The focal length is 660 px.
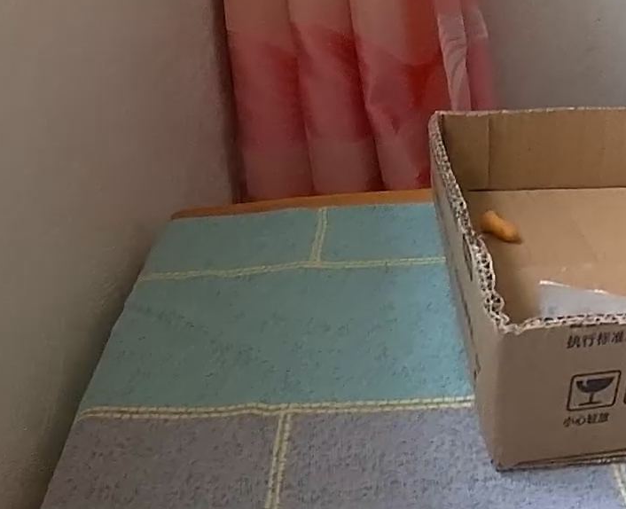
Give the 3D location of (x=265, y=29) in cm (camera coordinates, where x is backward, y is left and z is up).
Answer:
(-74.6, 6.1, 26.5)

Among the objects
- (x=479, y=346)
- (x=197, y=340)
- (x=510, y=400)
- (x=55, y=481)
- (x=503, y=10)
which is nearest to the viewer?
(x=510, y=400)

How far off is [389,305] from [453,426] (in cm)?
10.2

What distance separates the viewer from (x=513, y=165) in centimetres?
45.3

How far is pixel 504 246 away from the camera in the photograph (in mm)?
385

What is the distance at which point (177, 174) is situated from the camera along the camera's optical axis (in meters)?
0.597

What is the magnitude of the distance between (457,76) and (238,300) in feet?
1.765

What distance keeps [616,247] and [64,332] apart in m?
0.331

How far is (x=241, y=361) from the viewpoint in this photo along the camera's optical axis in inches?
13.73

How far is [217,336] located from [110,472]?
106 mm

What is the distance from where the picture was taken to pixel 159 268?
0.446m

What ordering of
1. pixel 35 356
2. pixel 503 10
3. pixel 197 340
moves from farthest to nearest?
pixel 503 10 > pixel 197 340 > pixel 35 356

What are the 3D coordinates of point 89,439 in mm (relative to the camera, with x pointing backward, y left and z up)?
(-311, 115, -88)

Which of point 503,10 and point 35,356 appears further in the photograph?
point 503,10

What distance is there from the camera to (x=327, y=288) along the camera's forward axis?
0.398 m

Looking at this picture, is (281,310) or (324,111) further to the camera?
(324,111)

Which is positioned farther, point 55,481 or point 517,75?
point 517,75

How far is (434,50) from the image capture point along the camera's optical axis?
0.779 metres

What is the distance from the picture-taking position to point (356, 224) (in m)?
0.461

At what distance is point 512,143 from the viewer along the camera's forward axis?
1.460 feet

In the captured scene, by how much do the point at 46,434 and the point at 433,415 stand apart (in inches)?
7.89

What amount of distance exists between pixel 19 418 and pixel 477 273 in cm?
22.7

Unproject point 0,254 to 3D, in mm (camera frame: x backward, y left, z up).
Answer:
(-302, 155, 6)
